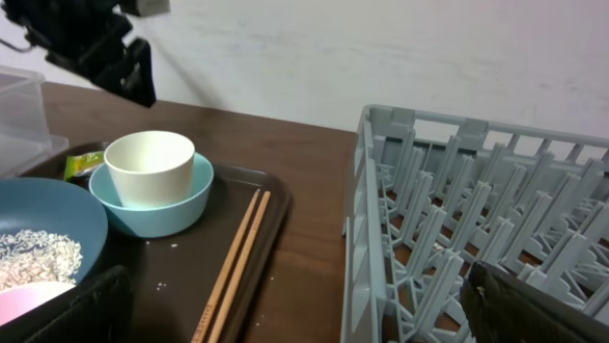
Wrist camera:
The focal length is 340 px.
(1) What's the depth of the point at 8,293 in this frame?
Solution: About 162 mm
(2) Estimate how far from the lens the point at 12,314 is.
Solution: About 161 mm
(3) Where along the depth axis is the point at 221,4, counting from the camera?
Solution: About 550 mm
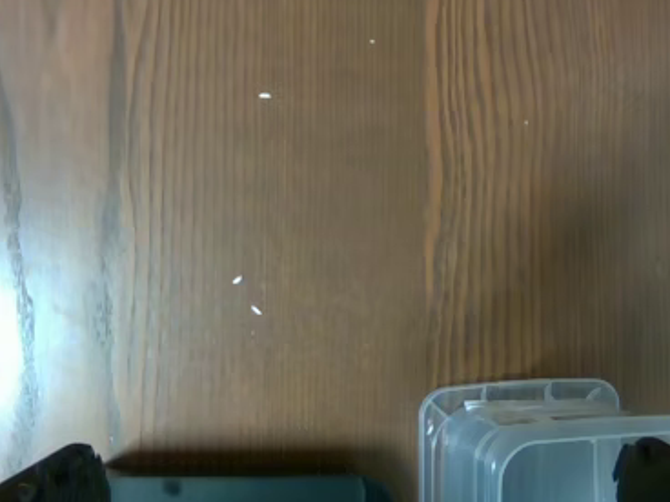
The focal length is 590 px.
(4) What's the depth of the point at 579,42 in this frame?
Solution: About 412 mm
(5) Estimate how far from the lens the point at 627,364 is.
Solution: About 405 mm
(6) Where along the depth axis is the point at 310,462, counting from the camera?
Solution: About 364 mm
